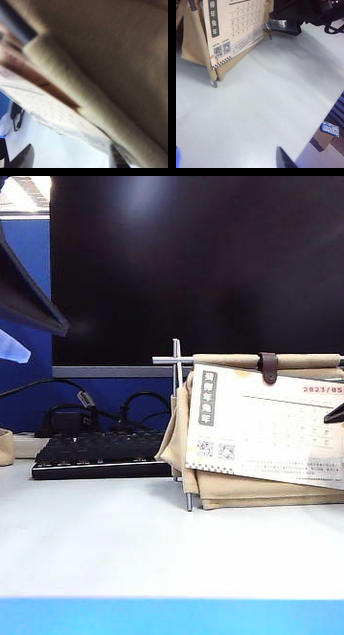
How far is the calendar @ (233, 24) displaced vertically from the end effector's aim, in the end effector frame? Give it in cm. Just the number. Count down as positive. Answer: -2
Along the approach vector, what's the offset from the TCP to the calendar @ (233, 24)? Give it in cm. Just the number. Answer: 21
